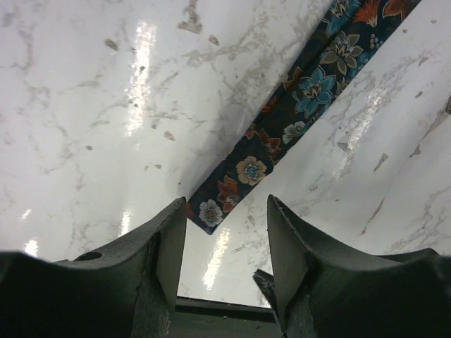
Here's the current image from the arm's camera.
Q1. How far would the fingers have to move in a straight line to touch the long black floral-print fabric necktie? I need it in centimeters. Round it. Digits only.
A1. 17

